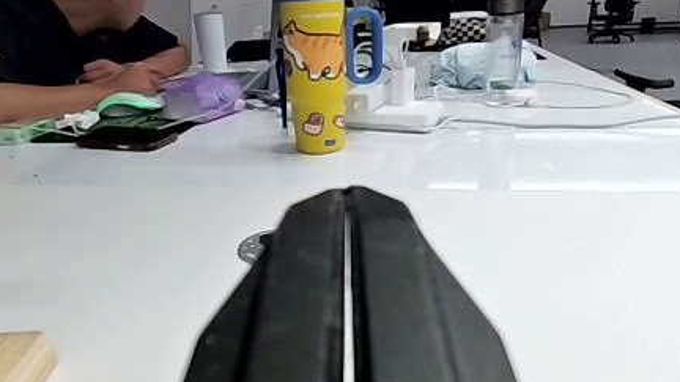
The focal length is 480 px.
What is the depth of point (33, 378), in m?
0.258
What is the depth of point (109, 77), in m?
1.136
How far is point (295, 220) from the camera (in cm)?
8.3
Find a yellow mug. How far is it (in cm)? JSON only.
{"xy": [317, 24], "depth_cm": 57.9}
